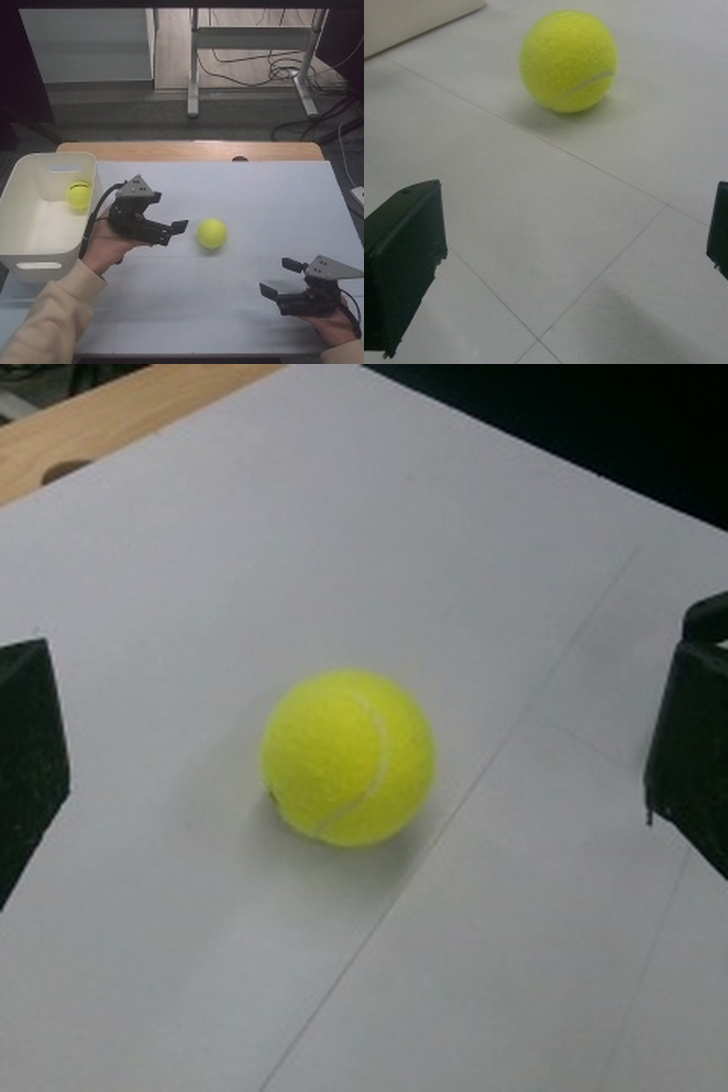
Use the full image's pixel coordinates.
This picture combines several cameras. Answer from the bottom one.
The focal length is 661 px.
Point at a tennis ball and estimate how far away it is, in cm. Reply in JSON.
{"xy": [350, 756], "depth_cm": 22.3}
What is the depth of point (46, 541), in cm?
35.7
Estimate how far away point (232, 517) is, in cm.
39.3
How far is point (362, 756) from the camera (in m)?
0.223
